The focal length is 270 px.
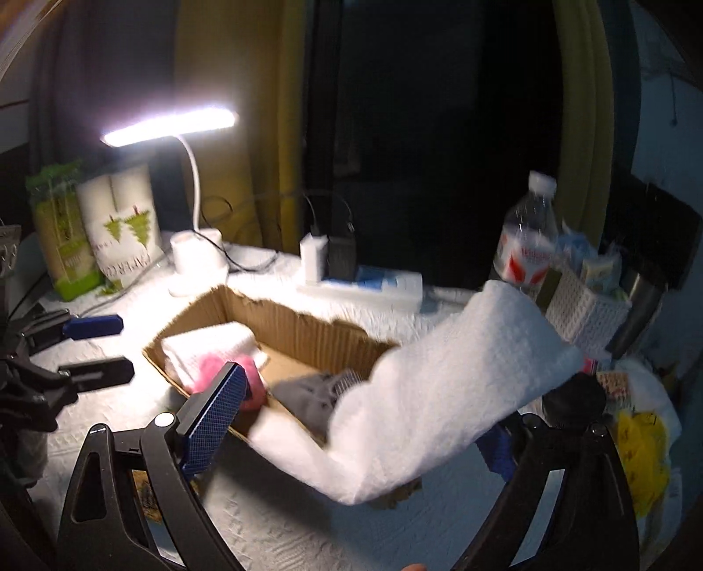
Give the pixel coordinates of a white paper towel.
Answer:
(440, 395)

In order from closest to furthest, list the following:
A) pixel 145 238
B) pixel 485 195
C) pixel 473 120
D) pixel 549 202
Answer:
pixel 549 202 → pixel 145 238 → pixel 473 120 → pixel 485 195

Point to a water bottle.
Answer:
[527, 237]

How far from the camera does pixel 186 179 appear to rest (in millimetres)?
499

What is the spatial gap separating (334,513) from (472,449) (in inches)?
5.51

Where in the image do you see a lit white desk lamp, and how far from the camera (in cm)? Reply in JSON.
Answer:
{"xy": [193, 259], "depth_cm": 39.2}

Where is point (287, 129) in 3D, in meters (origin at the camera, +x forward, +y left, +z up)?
(0.464, 0.120, 0.314)

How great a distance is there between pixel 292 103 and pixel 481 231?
2.005ft

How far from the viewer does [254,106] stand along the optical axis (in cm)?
44.3

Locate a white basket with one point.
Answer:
(585, 316)

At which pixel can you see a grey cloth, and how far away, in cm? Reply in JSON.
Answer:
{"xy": [303, 395], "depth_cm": 19.9}

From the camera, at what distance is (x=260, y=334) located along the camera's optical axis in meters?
0.30

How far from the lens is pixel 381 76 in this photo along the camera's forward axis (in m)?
0.56

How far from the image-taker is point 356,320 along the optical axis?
0.36 m

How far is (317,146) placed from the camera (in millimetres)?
654

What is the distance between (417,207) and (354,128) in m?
0.28

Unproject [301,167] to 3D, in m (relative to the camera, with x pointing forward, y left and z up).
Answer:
(0.551, 0.101, 0.265)

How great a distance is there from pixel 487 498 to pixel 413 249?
0.69 metres

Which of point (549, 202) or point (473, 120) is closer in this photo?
point (549, 202)

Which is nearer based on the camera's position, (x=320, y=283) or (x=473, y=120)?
(x=320, y=283)

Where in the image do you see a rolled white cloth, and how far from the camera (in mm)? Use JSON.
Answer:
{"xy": [211, 347], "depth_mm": 237}

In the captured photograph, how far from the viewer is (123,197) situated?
12.05 inches

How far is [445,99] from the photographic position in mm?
568
